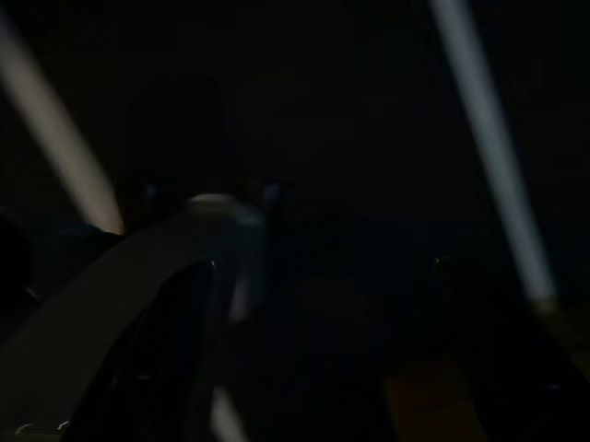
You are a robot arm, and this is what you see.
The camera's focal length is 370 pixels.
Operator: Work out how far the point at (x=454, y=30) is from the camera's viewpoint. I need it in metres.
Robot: 0.598 metres
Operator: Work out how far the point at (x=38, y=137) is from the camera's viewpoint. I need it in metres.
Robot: 0.647 metres
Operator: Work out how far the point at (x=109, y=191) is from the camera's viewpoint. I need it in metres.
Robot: 0.653 metres
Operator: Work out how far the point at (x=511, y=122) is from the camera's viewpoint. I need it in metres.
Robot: 0.620 metres
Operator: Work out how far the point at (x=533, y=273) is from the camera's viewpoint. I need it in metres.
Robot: 0.666 metres
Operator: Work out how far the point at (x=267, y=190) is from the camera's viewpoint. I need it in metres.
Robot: 0.648 metres
